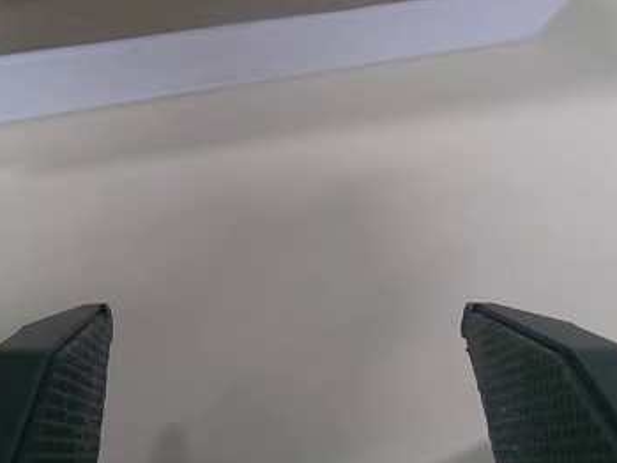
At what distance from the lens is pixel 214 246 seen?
0.145 meters

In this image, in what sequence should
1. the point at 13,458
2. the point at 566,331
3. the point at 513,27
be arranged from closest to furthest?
1. the point at 13,458
2. the point at 566,331
3. the point at 513,27

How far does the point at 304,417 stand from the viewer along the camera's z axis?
0.437ft

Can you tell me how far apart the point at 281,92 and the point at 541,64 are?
8.0cm

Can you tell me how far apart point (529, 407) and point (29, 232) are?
0.323 feet

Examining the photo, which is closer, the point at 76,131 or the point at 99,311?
the point at 99,311

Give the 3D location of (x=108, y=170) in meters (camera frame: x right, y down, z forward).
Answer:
(-0.043, -0.013, 0.147)

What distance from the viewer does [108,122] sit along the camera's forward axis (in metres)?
0.152

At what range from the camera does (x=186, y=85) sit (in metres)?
0.162

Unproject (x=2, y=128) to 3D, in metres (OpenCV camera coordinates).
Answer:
(-0.065, -0.022, 0.143)

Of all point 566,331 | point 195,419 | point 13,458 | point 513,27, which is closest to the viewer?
point 13,458

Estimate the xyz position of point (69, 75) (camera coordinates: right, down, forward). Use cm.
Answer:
(-5.0, -3.3, 14.5)

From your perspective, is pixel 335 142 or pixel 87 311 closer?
pixel 87 311

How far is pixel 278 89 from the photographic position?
171 millimetres

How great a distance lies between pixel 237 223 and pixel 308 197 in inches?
0.72

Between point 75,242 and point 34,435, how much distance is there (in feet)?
0.255

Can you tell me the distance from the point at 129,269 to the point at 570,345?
0.282ft

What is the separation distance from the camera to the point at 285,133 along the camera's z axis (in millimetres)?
165

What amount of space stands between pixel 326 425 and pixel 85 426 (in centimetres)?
6.2

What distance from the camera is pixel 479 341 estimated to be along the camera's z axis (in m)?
0.102

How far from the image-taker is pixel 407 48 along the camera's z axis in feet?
0.616

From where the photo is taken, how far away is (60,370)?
73 mm

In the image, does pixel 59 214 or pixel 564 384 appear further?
pixel 59 214
